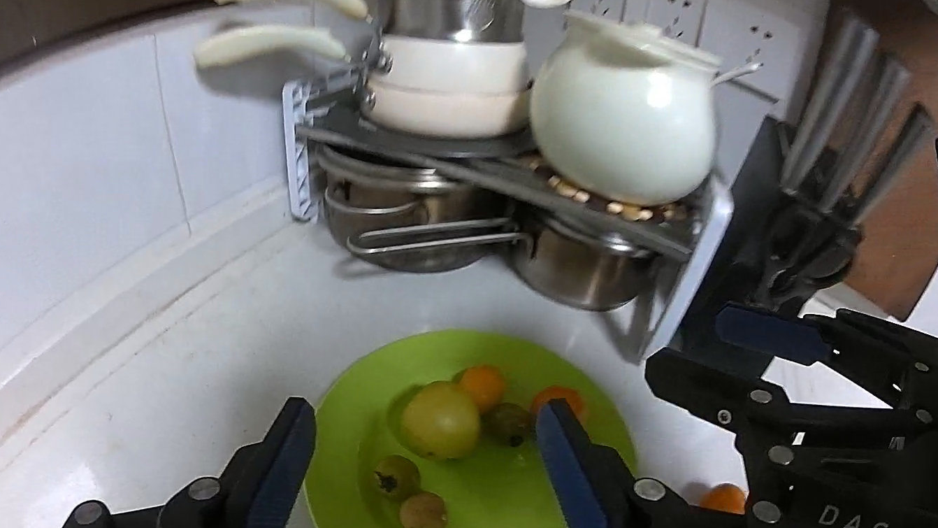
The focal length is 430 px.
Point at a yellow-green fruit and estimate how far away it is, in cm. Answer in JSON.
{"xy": [440, 421], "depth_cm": 24.6}
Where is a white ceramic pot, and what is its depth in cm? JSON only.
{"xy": [623, 115], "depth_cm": 24.0}
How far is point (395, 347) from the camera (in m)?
0.321
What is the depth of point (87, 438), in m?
0.243
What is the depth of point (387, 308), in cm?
38.5
